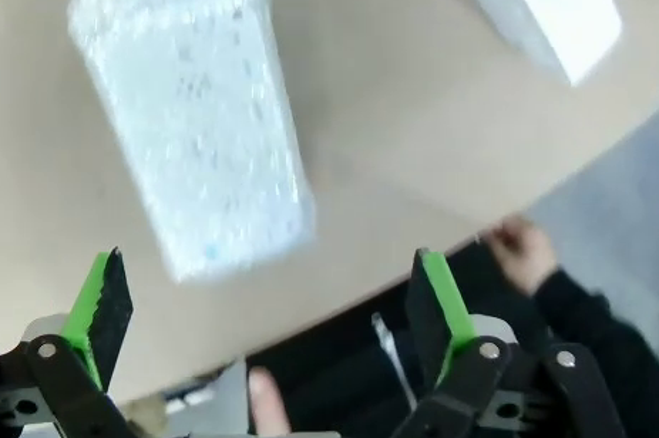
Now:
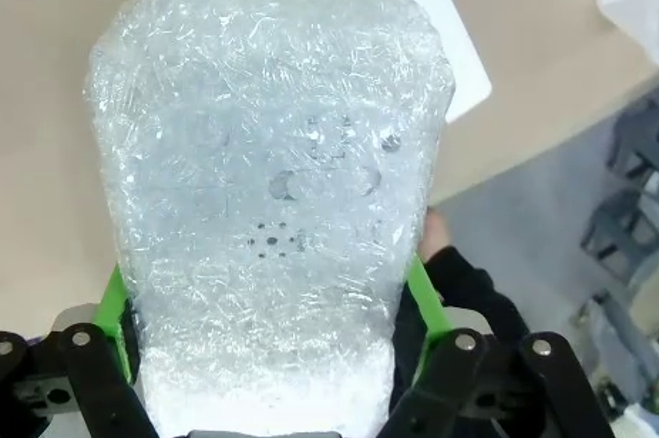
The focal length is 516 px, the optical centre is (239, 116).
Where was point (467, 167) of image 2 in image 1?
[582, 152]
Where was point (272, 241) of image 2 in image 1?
moved
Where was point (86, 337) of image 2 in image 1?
on the gripper
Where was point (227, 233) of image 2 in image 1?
moved
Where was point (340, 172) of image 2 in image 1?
moved
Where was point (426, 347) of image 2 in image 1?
on the gripper
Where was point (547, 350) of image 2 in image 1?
on the gripper
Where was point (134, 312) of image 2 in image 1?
on the gripper
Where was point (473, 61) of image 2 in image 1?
out of view
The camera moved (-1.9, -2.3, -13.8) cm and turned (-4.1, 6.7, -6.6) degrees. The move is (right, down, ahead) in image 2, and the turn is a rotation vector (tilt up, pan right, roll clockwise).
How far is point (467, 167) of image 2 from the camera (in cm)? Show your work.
Same point in image 1: (582, 152)
Lens distortion: too large to triangulate
Estimated depth: about 51.5 cm
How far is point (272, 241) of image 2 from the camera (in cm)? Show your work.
Same point in image 1: it moved, so can't triangulate
Estimated depth: about 11.5 cm
